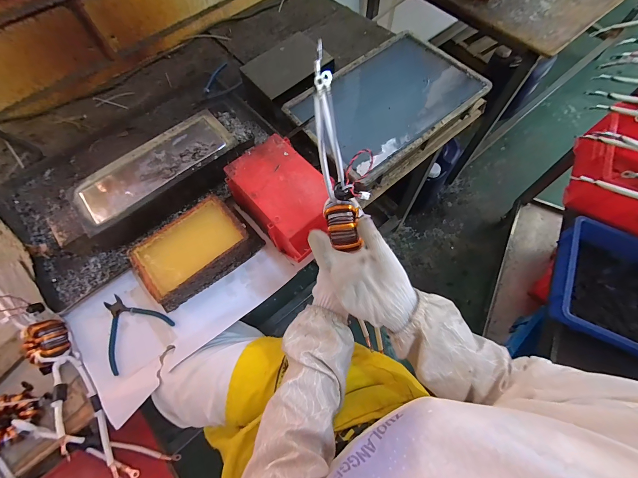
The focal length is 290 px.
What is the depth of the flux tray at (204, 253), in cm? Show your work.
Endpoints: (145, 289), (243, 222)
True span ≈ 23.8 cm
Span in pixels = √((243 − 145)² + (289 − 222)²) = 119 px
Depth = focal length × true span / span in pixels = 290 × 23.8 / 119 = 58.0 cm
